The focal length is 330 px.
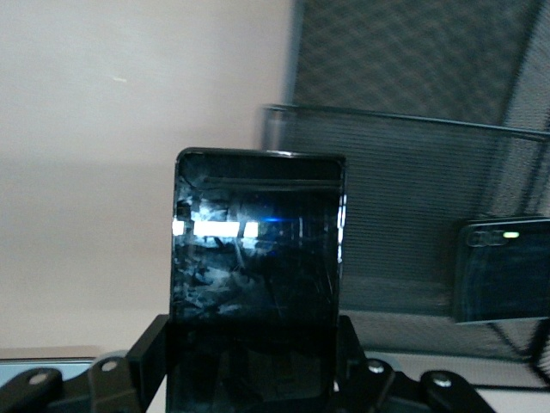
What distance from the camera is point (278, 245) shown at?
0.492 ft

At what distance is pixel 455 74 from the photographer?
1.106ft

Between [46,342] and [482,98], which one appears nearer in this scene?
[482,98]

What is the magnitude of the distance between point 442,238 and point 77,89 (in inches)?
16.51

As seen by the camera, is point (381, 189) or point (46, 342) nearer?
point (381, 189)

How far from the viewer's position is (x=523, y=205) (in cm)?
33.7

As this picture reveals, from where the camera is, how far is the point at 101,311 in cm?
40.1

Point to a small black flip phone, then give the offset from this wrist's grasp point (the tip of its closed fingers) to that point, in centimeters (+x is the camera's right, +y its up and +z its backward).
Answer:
(502,268), offset (22.8, 0.1, -15.4)

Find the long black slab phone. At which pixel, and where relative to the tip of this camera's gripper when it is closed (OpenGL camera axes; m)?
[256,249], offset (0.001, 0.041, 0.014)

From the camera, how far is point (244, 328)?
0.495ft

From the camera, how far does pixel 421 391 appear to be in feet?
0.342

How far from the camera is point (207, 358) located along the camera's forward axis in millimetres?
151

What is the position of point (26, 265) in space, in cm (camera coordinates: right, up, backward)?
(-29.0, -6.7, -38.1)

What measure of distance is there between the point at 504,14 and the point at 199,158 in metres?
0.352

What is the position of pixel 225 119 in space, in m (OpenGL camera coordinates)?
(-0.053, 0.091, -0.343)

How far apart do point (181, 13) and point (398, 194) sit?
283 mm

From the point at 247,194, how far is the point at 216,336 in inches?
2.61

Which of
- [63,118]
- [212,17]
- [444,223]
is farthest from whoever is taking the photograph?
[444,223]

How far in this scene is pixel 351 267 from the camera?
38.1 cm
